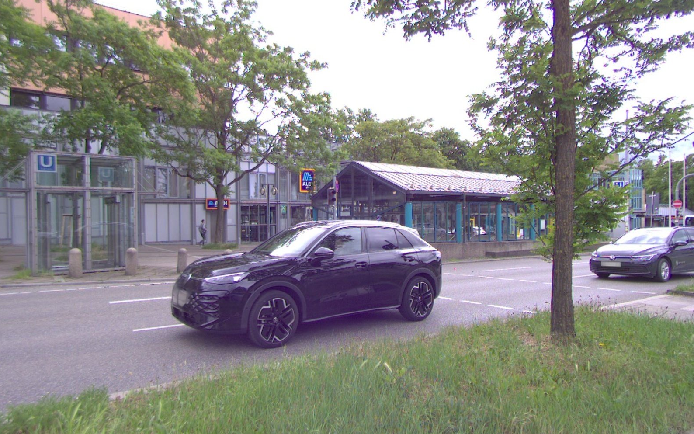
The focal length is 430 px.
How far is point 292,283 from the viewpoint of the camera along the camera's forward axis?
18.1ft

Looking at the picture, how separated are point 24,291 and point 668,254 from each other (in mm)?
16760

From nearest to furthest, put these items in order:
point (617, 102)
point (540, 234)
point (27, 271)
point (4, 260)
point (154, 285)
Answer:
point (617, 102) < point (540, 234) < point (154, 285) < point (27, 271) < point (4, 260)

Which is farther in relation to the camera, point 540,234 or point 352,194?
point 352,194

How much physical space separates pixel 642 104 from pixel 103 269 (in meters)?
13.5

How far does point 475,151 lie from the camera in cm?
482

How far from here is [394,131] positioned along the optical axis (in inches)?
1224

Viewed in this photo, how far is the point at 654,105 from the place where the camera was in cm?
437

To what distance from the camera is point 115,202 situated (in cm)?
1387

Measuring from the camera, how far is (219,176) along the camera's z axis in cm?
2530

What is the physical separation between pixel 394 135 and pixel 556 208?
26.7m

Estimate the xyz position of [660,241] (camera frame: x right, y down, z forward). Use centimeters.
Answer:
(880, 66, 1257)

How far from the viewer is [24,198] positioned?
12298 millimetres

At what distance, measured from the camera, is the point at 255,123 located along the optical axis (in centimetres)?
2349

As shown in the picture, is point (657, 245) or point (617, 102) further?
point (657, 245)

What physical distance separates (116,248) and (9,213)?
13.8 metres

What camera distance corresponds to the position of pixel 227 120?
2363 centimetres

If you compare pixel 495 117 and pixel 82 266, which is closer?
pixel 495 117

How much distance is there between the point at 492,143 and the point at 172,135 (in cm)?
2137

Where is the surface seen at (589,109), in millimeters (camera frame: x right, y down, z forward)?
(2436, -1043, 4464)

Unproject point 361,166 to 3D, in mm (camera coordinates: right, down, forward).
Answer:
(682, -2307, 20716)

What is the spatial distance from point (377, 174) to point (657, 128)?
16124 mm

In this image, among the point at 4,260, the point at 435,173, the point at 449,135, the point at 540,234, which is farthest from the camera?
the point at 449,135
